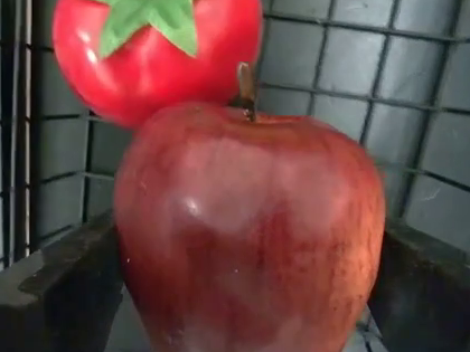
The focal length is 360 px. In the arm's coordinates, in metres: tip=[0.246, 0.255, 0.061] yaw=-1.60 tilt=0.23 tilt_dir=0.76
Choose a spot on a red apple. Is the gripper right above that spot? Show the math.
Red apple: pixel (248, 235)
Spot straight below the gripper: (240, 221)
Gap right in the picture ≈ 0.005 m
Gap up in the picture ≈ 0.013 m, after correcting for the viewing angle (in raw pixels, the point is below the landing spot)
Picture right, in the arm's axes = (cos(yaw), sin(yaw)) = (cos(-1.60), sin(-1.60)) = (-0.029, -1.000)
Picture up, in the arm's axes = (-sin(yaw), cos(yaw)) = (1.000, -0.029)
Move = gap right × picture right + gap up × picture up = 0.005 × (-0.029, -1.000) + 0.013 × (1.000, -0.029) = (0.013, -0.005) m
Target = tip + move = (0.246, 0.255) + (0.013, -0.005) = (0.259, 0.250) m
Length of the move = √(0.013² + (-0.005)²) = 0.014 m
Lined up (within 0.02 m)? 0.014 < 0.02, so yes
